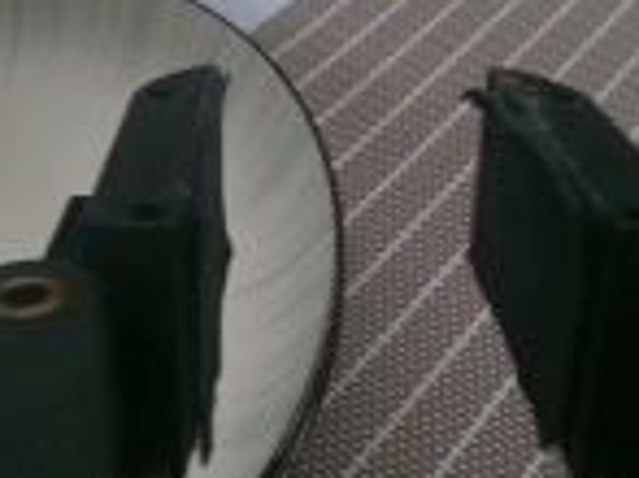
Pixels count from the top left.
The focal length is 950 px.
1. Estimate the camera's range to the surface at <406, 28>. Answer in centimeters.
Close to 26.2 centimeters.
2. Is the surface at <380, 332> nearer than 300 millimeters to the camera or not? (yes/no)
Yes.
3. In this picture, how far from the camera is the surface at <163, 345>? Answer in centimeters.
Depth: 7.9 centimeters.
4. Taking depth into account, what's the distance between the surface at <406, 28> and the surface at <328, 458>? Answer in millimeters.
Close to 129 millimeters.
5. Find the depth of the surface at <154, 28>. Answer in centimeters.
About 21.0 centimeters.
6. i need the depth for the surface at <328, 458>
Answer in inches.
Depth: 7.2 inches.
